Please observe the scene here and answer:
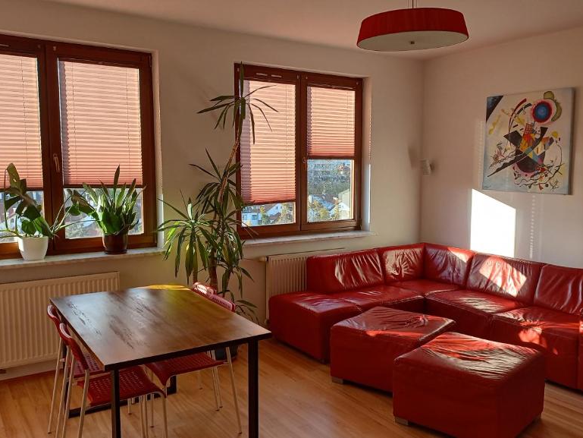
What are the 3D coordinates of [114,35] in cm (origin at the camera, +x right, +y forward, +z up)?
(-142, 455, 148)

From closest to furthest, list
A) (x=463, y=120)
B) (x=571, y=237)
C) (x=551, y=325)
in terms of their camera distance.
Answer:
1. (x=551, y=325)
2. (x=571, y=237)
3. (x=463, y=120)

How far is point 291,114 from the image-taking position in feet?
18.5

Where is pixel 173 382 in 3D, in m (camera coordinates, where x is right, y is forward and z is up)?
(-0.88, 4.19, -1.22)

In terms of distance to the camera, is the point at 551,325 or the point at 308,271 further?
the point at 308,271

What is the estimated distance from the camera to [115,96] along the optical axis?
476cm

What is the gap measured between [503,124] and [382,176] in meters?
1.41

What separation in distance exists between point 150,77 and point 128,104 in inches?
12.0

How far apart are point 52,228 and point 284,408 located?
2.31m

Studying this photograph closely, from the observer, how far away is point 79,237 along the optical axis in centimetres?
469

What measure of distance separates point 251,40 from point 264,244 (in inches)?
75.3

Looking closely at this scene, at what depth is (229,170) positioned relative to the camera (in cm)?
488

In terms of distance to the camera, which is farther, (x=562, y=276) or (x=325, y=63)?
(x=325, y=63)

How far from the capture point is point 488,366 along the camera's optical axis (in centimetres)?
332

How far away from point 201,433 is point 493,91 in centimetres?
422

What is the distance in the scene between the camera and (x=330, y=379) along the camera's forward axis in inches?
171

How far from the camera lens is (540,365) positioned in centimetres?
351

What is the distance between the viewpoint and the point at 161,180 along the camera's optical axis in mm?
4861

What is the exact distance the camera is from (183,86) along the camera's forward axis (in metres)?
4.88

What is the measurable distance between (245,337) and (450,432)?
4.90ft

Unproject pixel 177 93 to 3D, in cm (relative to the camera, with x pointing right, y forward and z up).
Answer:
(-99, 485, 108)

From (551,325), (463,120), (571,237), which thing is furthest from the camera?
(463,120)
